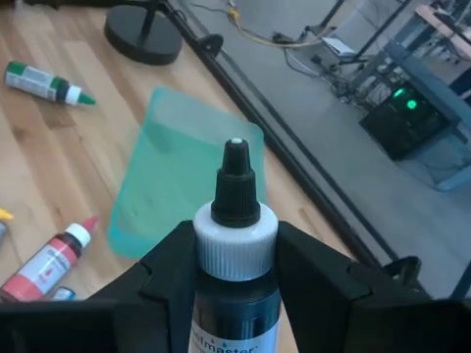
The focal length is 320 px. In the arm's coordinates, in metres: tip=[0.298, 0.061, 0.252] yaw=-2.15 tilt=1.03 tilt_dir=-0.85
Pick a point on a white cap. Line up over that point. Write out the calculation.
White cap: at (234, 235)
Going straight down, the gripper lands at: (234, 232)
Gap right in the picture ~ -0.008 m
Gap up in the picture ~ -0.008 m
Picture right, in the arm's axes = (cos(yaw), sin(yaw)) = (cos(-2.15), sin(-2.15)) = (-0.547, -0.837)
Picture up, in the arm's axes = (-sin(yaw), cos(yaw)) = (0.837, -0.547)
Move = gap right * picture right + gap up * picture up = -0.008 * (-0.547, -0.837) + (-0.008) * (0.837, -0.547) = (-0.002, 0.011) m
Goal = tip + move = (0.298, 0.061) + (-0.002, 0.011) = (0.296, 0.072) m
Length of the move = sqrt((-0.002)**2 + 0.011**2) = 0.011 m
Lined up already (within 0.02 m)? 0.011 < 0.02, so yes
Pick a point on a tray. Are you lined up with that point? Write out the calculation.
Tray: at (183, 167)
Going straight down, the gripper lands at: (234, 232)
Gap right in the picture ~ 0.080 m (as if seen from straight overhead; perspective puts the point's pixel left of the landing spot)
Gap up in the picture ~ 0.253 m
Picture right, in the arm's axes = (cos(yaw), sin(yaw)) = (cos(-2.15), sin(-2.15)) = (-0.547, -0.837)
Picture up, in the arm's axes = (-sin(yaw), cos(yaw)) = (0.837, -0.547)
Move = gap right * picture right + gap up * picture up = 0.080 * (-0.547, -0.837) + 0.253 * (0.837, -0.547) = (0.168, -0.205) m
Goal = tip + move = (0.298, 0.061) + (0.168, -0.205) = (0.466, -0.144) m
Length of the move = sqrt(0.168**2 + (-0.205)**2) = 0.265 m
Lined up (within 0.02 m)? 0.265 >= 0.02, so no
